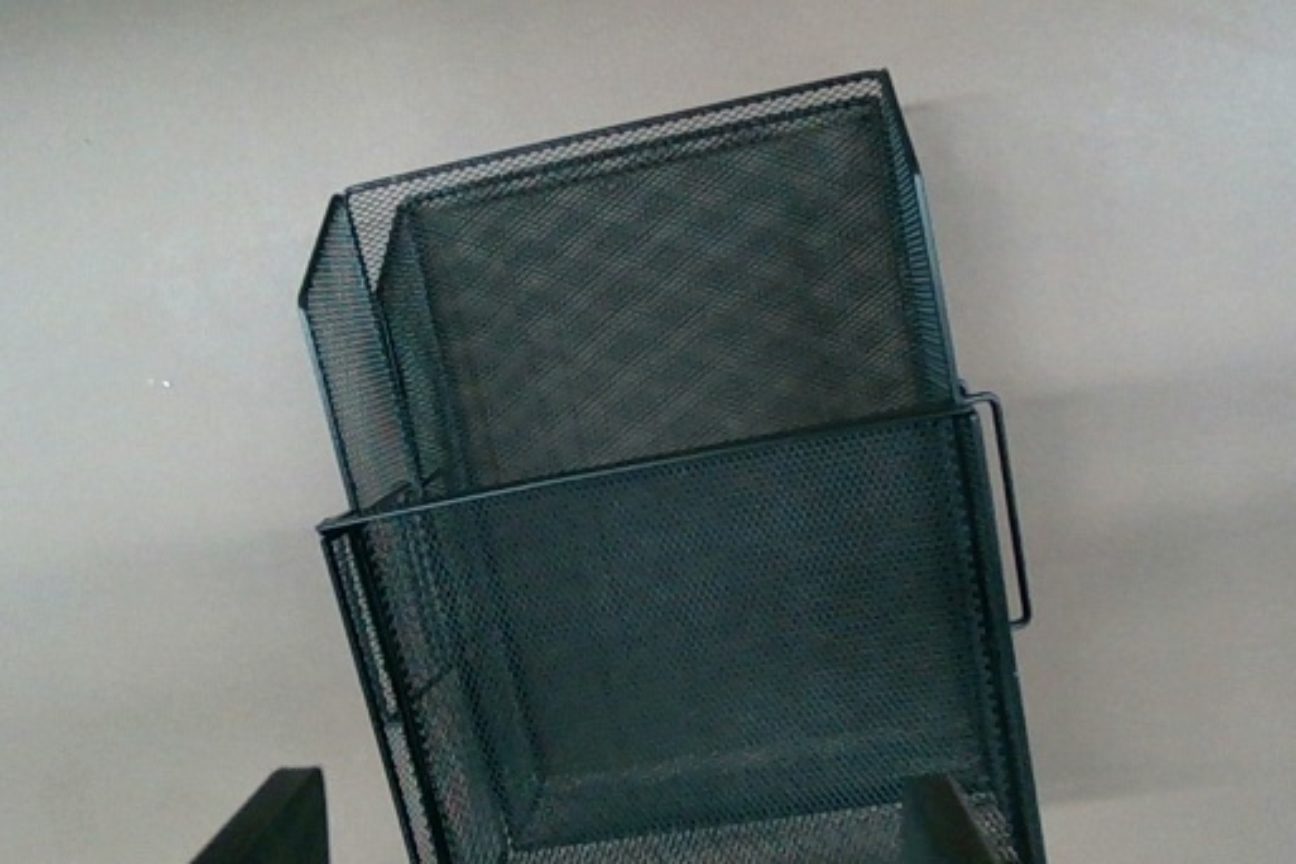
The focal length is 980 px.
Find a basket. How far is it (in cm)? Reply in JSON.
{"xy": [668, 554], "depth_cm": 51.3}
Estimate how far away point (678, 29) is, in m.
0.473
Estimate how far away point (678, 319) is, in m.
0.494
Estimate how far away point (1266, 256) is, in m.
0.463
